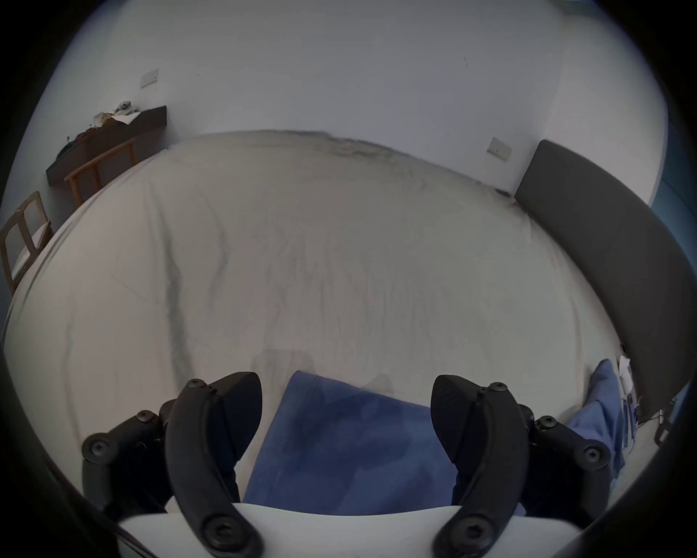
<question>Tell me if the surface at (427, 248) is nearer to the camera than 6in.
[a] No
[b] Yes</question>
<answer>a</answer>
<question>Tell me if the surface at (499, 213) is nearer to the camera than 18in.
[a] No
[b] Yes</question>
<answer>a</answer>
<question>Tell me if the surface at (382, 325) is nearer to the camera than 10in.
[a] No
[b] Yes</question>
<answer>b</answer>
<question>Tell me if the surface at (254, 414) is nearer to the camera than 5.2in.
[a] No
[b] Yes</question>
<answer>b</answer>
